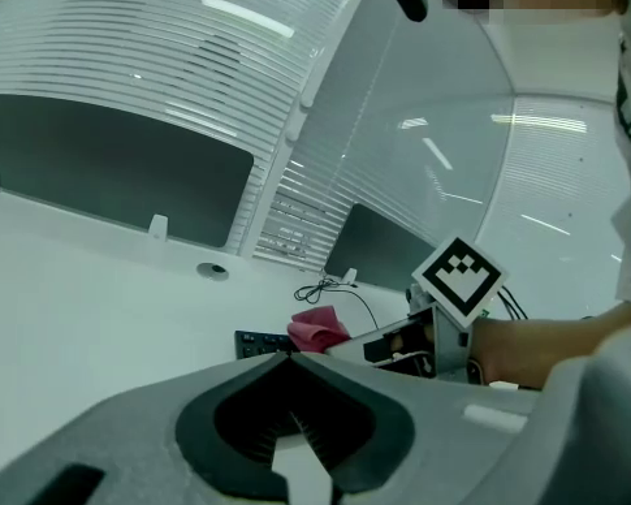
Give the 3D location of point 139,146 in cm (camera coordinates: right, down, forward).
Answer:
(-34.8, -22.3, 27.9)

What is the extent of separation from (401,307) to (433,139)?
0.659 metres

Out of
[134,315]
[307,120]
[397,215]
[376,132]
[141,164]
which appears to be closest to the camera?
[134,315]

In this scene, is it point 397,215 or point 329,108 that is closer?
point 329,108

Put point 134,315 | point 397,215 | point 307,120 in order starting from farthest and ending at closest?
point 397,215
point 307,120
point 134,315

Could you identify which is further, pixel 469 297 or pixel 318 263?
pixel 318 263

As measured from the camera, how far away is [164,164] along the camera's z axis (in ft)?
1.047

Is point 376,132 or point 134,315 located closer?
point 134,315

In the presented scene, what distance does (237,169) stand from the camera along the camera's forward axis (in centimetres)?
39.6

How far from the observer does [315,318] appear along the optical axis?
0.231 metres

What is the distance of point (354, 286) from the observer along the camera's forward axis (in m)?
0.672

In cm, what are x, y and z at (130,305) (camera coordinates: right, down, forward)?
(-23.7, 6.8, 18.4)

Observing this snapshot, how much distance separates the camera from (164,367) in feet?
0.481

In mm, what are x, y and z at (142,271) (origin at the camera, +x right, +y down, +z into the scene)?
(-284, 30, 251)

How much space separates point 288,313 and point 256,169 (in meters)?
0.353

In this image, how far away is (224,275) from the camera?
0.371 meters

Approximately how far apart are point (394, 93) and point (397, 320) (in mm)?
724

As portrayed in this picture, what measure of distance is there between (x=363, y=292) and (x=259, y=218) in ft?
1.377

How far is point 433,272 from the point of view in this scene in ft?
0.533

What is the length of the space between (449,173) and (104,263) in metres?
1.162

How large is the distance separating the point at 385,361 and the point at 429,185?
0.807 meters

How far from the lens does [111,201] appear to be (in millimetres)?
286

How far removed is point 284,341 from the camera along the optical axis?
240 millimetres
